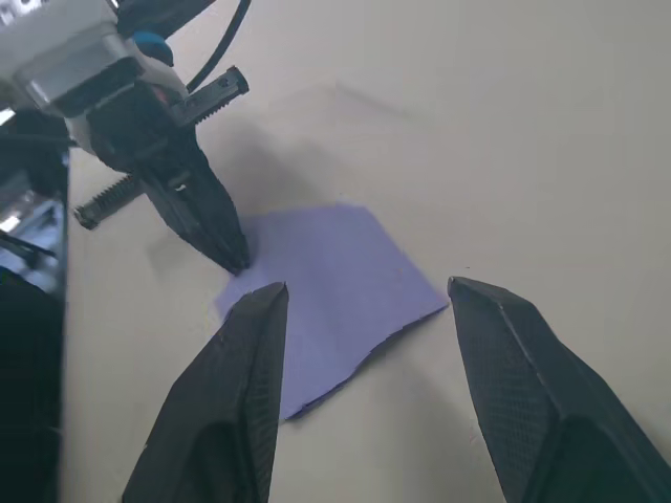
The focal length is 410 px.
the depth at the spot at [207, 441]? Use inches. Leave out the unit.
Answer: 2.2
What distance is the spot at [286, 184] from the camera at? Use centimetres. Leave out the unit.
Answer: 24.6
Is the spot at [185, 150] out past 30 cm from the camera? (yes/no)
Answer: No
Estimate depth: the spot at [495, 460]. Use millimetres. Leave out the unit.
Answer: 75
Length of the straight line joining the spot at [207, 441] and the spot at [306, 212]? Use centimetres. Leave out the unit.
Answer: 16.5
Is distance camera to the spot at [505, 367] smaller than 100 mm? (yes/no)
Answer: Yes
